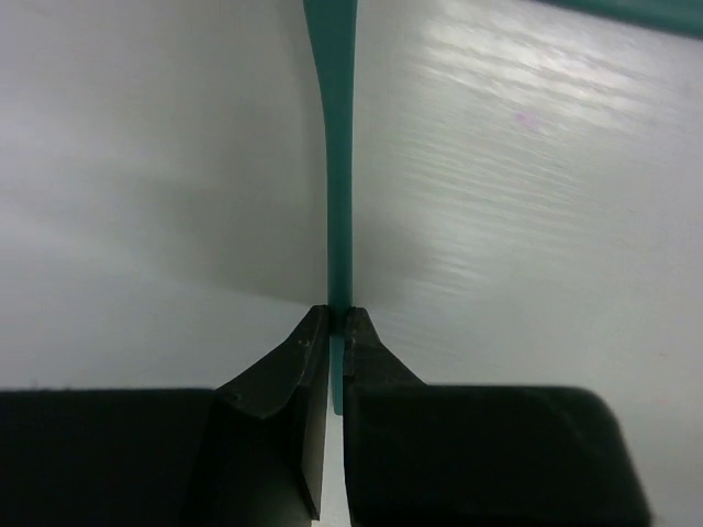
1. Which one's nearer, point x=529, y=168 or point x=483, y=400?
point x=483, y=400
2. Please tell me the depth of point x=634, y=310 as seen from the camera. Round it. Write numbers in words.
fifteen centimetres
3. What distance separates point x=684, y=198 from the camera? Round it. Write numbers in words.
thirteen centimetres
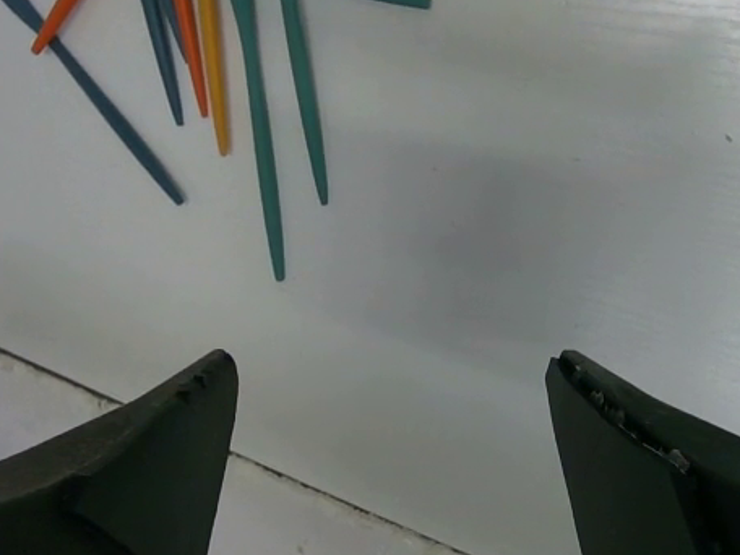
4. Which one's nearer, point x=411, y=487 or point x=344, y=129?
point x=344, y=129
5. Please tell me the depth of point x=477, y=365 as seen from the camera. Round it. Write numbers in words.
thirty centimetres
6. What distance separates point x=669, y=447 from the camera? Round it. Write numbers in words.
nine centimetres
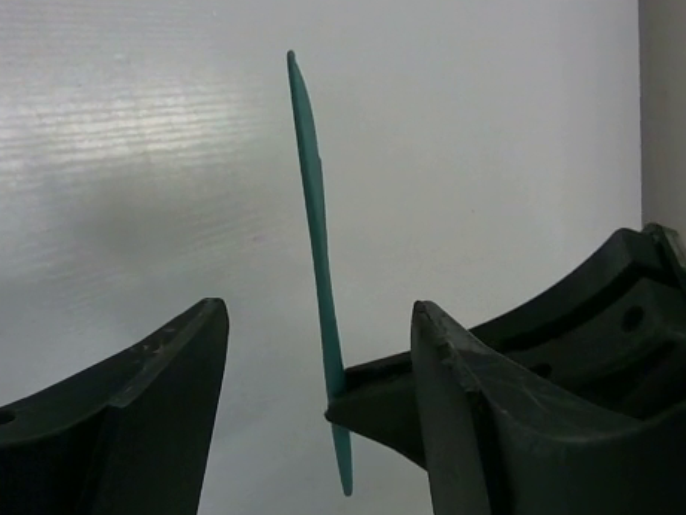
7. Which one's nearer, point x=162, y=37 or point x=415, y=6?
point x=162, y=37
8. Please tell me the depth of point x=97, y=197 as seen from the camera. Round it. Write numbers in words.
twenty-seven centimetres
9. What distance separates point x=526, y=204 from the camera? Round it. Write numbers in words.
fifty-one centimetres
